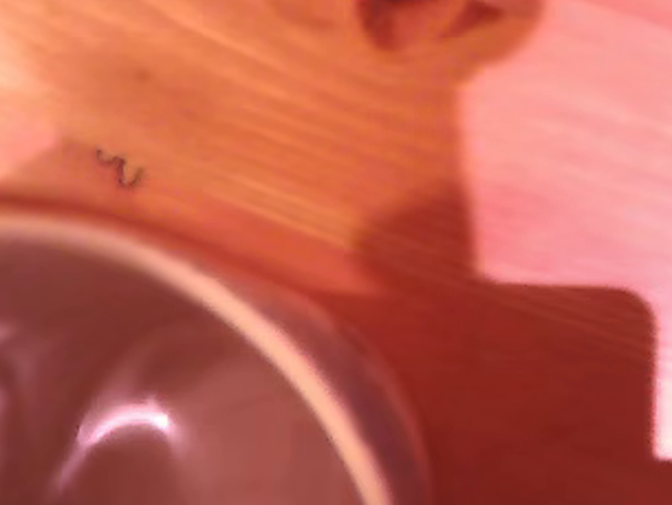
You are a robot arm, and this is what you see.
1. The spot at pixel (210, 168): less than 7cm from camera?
No
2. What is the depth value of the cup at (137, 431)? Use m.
0.175m
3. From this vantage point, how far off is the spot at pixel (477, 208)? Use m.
0.172m
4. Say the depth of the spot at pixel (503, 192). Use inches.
6.7in
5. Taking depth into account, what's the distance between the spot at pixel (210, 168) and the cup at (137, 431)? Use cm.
4.8cm
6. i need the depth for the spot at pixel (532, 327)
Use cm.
17.0cm
